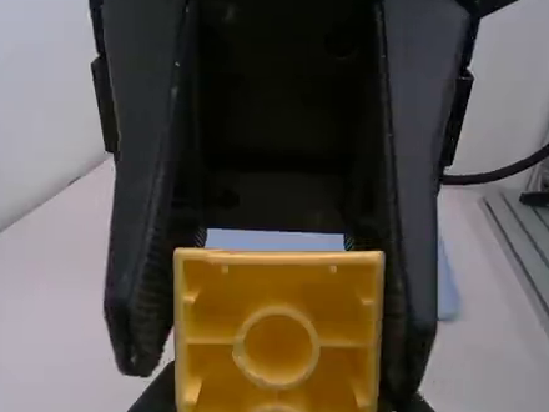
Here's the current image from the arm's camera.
> up or down in the cam view to aim at the yellow block located at x=277, y=368
Use a full sentence.
In this camera frame, the fingers aim at the yellow block located at x=277, y=368 once they move up.
> Checking: how far is the yellow block located at x=277, y=368 from my camera right now (m)? Use a full sentence.
The yellow block located at x=277, y=368 is at a depth of 0.072 meters.
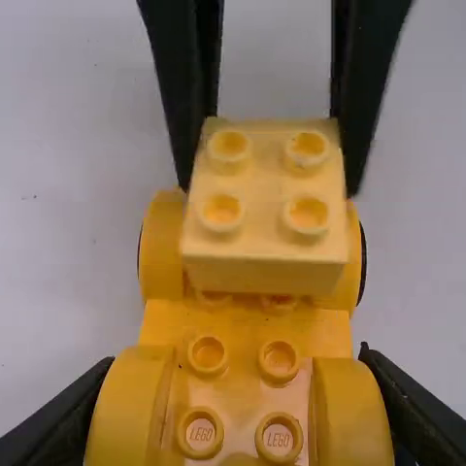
> up or down in the cam view to aim at the pale yellow block located at x=264, y=233
Use a full sentence.
In this camera frame, the fingers aim at the pale yellow block located at x=264, y=233 once they move up.
> Checking: how far is the pale yellow block located at x=264, y=233 from my camera right now (m)? Use a full sentence.
The pale yellow block located at x=264, y=233 is at a depth of 0.074 meters.
